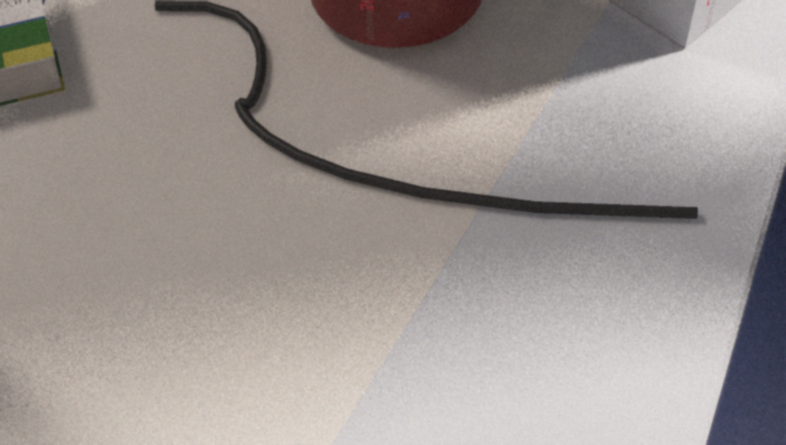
what is distance of the spot at pixel (386, 91) to the camera
around 51.8 centimetres
Estimate the distance that separates the spot at pixel (1, 73) and the spot at pixel (692, 218).
around 26.9 centimetres
Need depth of the spot at pixel (1, 73) from the camera.
around 50.6 centimetres
How far is the spot at pixel (692, 218) from me, looking through this camera?
around 47.6 centimetres
